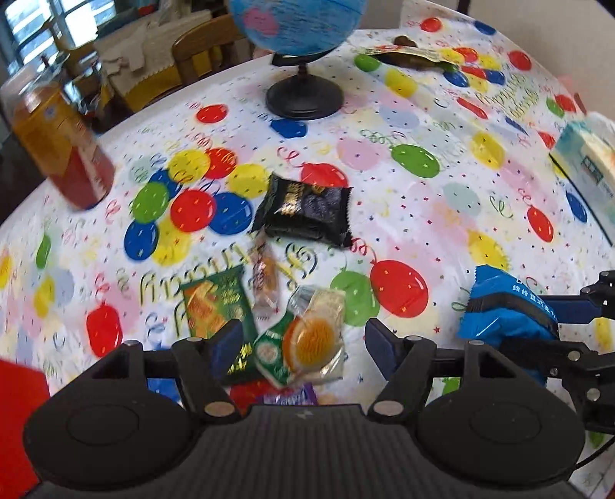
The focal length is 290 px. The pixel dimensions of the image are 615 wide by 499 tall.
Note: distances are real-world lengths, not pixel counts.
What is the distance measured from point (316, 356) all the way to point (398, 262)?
10.8 cm

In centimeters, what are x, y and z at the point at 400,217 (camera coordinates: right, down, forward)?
(8.2, -3.3, 23.6)

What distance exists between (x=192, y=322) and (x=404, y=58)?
0.47 m

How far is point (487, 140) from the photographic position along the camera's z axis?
266 mm

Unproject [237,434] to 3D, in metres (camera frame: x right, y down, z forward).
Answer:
(-0.014, 0.037, 0.051)

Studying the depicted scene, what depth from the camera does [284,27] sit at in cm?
19.4

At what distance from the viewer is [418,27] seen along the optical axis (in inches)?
15.54

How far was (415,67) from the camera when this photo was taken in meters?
0.36

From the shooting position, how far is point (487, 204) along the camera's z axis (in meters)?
0.24

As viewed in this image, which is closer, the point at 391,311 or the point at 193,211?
the point at 391,311

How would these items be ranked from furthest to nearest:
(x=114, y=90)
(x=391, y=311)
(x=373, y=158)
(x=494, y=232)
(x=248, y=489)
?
(x=114, y=90) → (x=373, y=158) → (x=494, y=232) → (x=391, y=311) → (x=248, y=489)

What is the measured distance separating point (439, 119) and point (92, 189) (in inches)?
16.16

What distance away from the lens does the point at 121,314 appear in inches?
8.05

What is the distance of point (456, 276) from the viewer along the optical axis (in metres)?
0.21

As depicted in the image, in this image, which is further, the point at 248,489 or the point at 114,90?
the point at 114,90

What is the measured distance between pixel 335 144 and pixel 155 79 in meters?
1.70

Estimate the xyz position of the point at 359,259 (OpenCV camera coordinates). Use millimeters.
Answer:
(42, 3, 218)

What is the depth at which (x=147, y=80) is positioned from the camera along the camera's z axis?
1298mm

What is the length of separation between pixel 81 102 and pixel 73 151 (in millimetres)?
2681

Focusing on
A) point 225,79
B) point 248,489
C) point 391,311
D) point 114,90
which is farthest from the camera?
point 114,90

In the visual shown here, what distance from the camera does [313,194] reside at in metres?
0.22

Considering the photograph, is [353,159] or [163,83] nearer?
[353,159]

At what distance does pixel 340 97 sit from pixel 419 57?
0.593 feet
